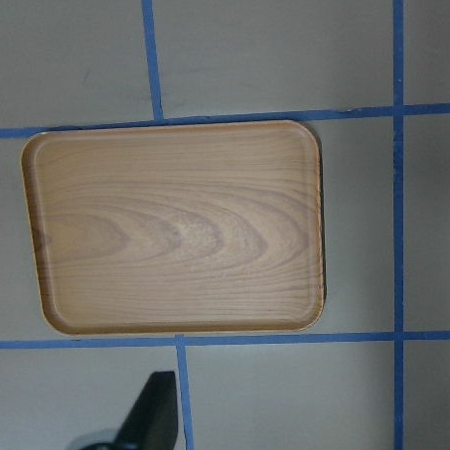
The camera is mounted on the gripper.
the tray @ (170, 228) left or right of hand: left
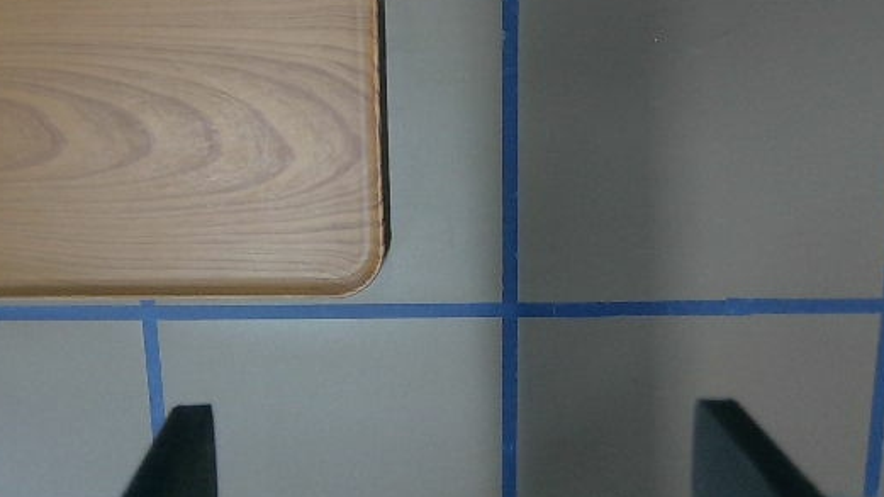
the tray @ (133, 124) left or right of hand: left
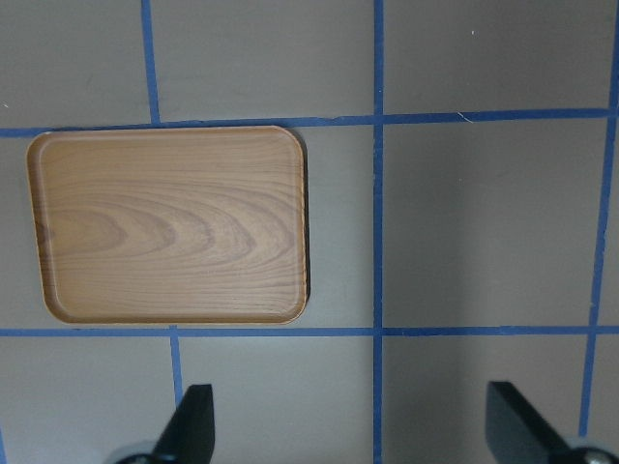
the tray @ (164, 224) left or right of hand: left
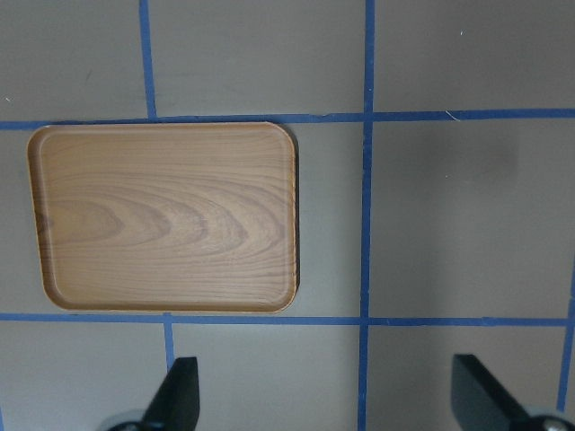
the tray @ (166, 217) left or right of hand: left
